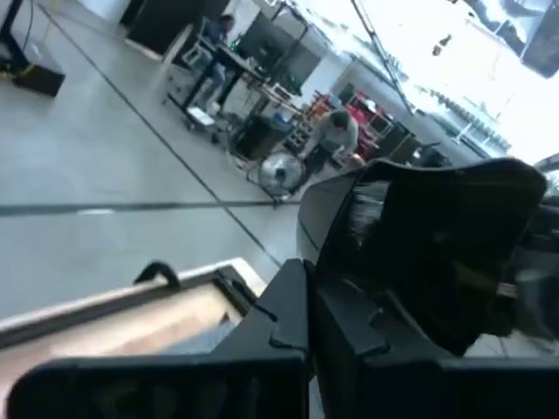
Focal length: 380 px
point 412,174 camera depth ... 0.11 meters
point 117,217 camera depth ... 2.30 meters
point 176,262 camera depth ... 2.32 meters
